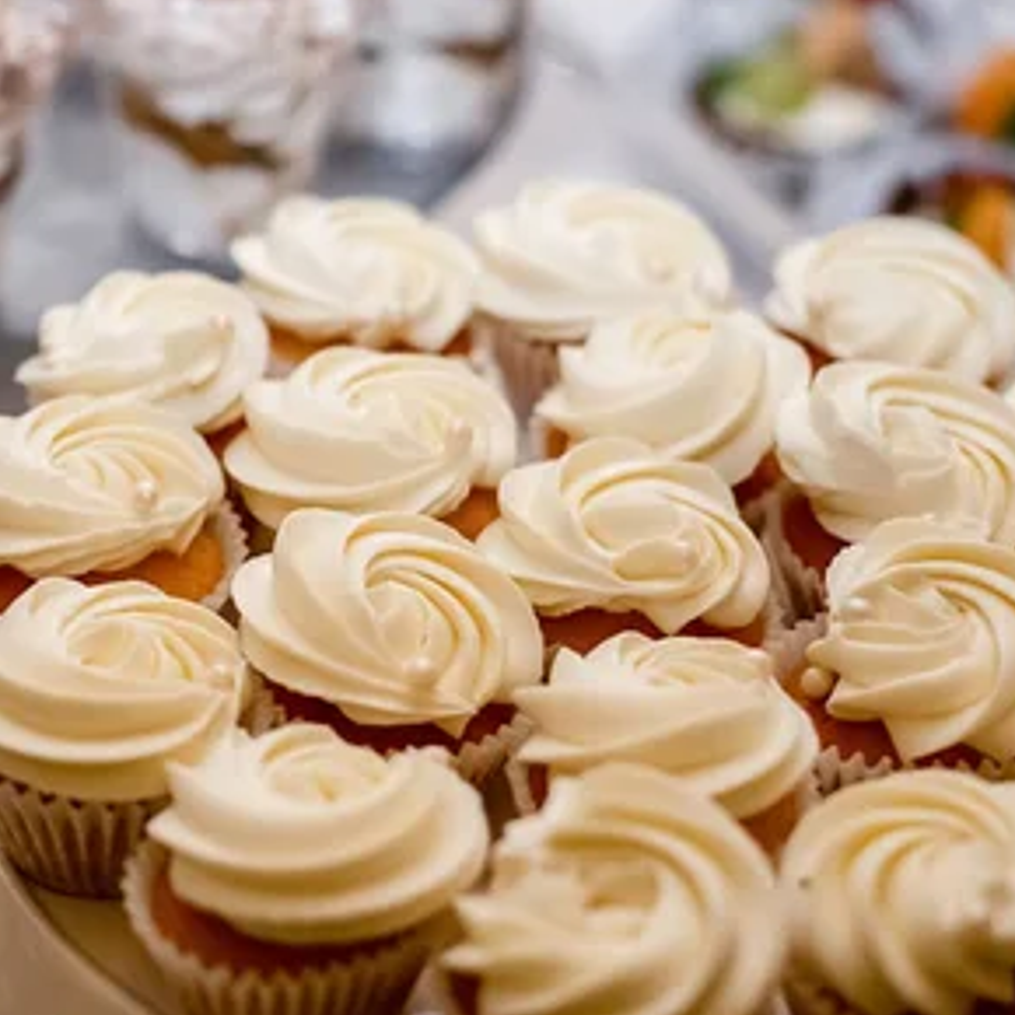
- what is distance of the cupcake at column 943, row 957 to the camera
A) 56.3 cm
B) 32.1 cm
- A
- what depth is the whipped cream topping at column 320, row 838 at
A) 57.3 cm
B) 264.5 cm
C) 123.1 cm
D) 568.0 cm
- A
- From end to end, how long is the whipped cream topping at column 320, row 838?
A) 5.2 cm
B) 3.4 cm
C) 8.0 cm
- A
